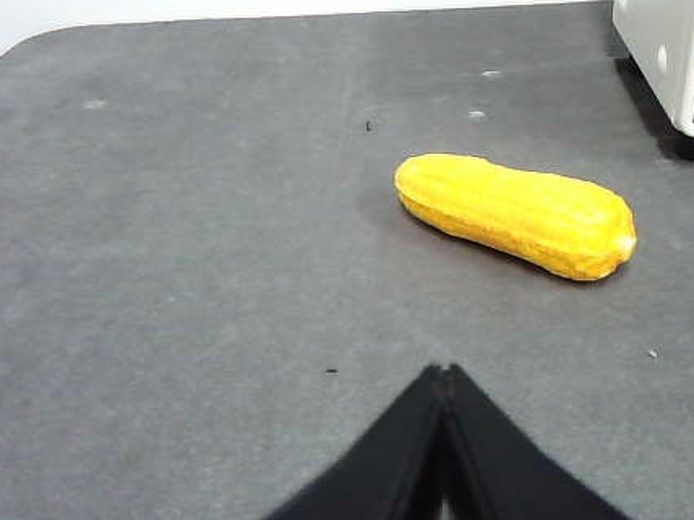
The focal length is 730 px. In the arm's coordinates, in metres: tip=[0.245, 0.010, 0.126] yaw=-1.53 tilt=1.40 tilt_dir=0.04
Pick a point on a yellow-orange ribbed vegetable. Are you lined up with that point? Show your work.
Yellow-orange ribbed vegetable: at (556, 222)
Where the gripper would land if lowered vertically: below the image
Offset right in the image ≈ 0.049 m
Offset up in the image ≈ 0.197 m
Image right, in the arm's axes = (cos(yaw), sin(yaw)) = (cos(-1.53), sin(-1.53)) = (0.041, -0.999)
Image up, in the arm's axes = (-sin(yaw), cos(yaw)) = (0.999, 0.041)
Move = offset right · image right + offset up · image up = 0.049 · (0.041, -0.999) + 0.197 · (0.999, 0.041) = (0.199, -0.041) m
New position = tip + move = (0.245, 0.010) + (0.199, -0.041) = (0.444, -0.031) m
Distance to move = √(0.199² + (-0.041)²) = 0.203 m
Lined up (within 0.02 m)? 0.203 ≥ 0.02, so no
